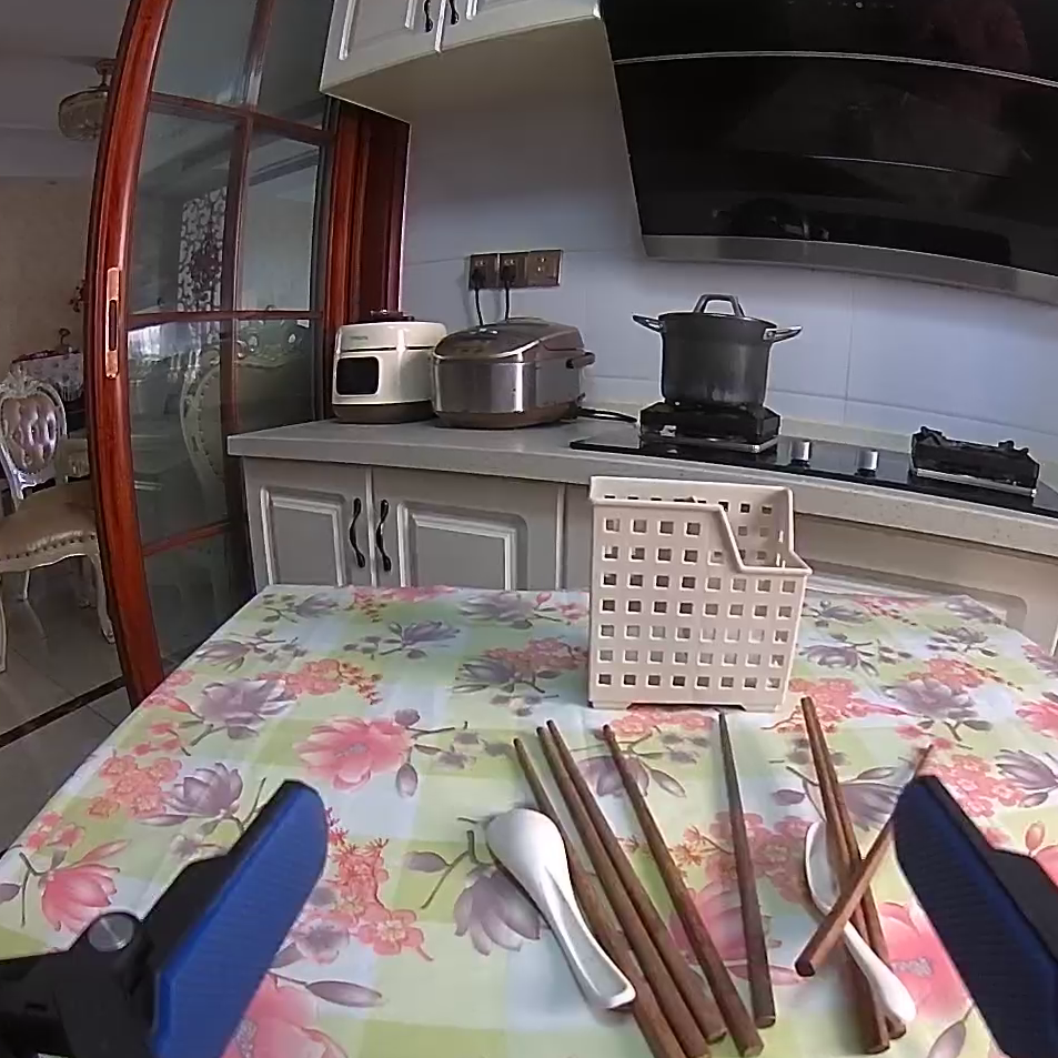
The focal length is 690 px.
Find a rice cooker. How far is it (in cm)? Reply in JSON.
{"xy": [382, 372], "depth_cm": 133.0}
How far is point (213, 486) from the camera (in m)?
1.427
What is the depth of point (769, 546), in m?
0.509
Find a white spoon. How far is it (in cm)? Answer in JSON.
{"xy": [524, 837], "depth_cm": 31.7}
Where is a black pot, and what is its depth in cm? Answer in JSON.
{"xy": [715, 356], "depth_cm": 107.8}
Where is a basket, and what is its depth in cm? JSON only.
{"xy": [697, 587], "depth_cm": 44.4}
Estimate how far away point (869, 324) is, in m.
1.276
